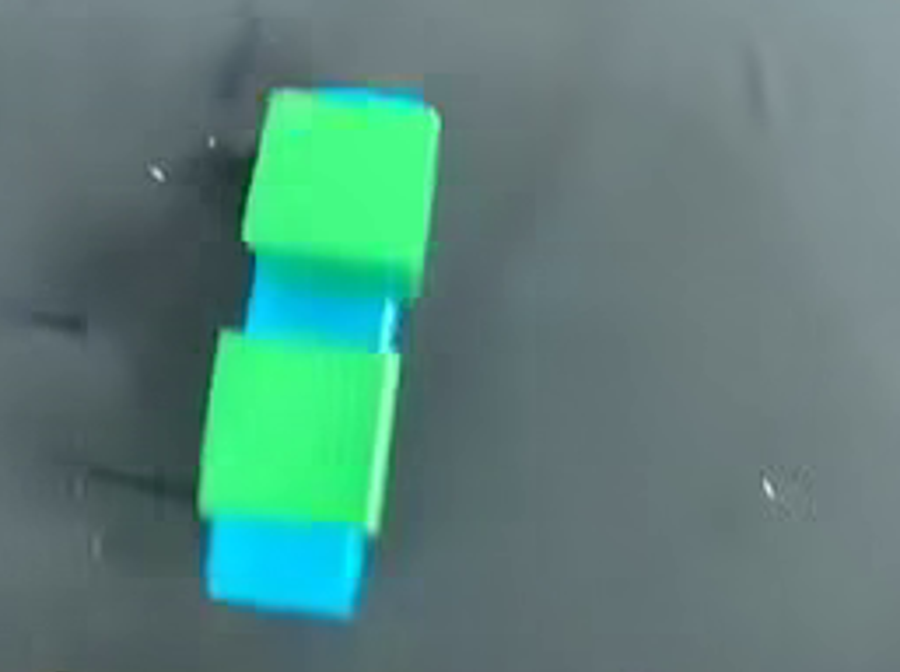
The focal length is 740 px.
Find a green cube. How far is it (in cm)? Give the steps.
Location: (299, 418)
Opposite edges: (208, 423), (389, 443)
Span in pixels = √((389 - 208)² + (443 - 423)²) = 182 px
Actual span ≈ 3.0 cm
Distance = focal length × actual span / span in pixels = 740 × 3.0 / 182 = 12.2 cm
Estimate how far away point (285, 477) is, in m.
0.118
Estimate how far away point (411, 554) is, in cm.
17.3
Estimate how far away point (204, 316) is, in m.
0.182
